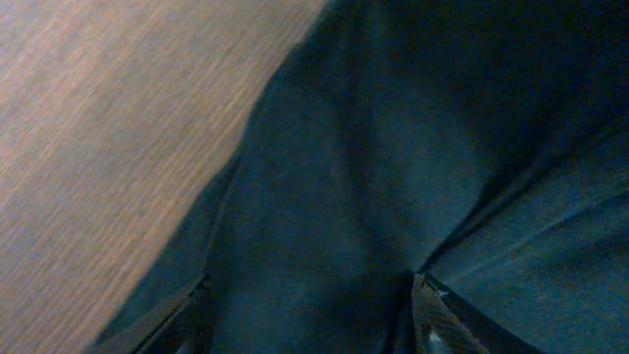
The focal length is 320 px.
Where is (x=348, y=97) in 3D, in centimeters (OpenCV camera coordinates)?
(1.3, -3.2, 12.7)

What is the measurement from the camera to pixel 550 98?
11.1cm

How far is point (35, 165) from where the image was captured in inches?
5.94

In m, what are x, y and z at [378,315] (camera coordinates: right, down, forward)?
(0.021, 0.045, 0.105)

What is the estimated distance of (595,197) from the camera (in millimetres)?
101

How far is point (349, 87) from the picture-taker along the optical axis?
128 mm

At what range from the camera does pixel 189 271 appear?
0.122 metres

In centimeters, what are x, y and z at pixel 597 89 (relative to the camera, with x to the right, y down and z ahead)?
(9.6, -3.0, 10.8)

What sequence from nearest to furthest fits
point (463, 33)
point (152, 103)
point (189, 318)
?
point (189, 318)
point (463, 33)
point (152, 103)

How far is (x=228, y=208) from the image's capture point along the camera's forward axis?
12.4 cm

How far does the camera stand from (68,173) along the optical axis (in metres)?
0.146

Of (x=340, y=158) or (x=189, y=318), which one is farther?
(x=340, y=158)

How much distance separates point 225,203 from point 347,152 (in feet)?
0.168

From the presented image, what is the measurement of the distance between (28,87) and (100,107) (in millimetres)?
51

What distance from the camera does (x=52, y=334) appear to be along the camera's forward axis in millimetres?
127

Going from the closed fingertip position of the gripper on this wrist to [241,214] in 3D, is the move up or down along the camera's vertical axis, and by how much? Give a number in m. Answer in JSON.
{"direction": "up", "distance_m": 0.019}

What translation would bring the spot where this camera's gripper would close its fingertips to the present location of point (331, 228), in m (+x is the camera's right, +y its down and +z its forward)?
(0.007, -0.015, 0.020)

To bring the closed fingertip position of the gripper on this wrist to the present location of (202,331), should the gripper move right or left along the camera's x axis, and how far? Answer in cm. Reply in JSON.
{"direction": "left", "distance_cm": 3.0}

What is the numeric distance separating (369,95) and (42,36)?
0.596ft

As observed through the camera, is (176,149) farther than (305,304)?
Yes

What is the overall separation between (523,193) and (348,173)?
0.059m

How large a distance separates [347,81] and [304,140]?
0.030m

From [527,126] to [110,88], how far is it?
18.0cm

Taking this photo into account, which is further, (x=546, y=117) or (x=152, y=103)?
(x=152, y=103)

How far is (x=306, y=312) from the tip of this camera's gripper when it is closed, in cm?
2.0

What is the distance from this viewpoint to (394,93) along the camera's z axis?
0.405 ft

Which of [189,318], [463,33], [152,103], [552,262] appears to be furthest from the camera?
[152,103]
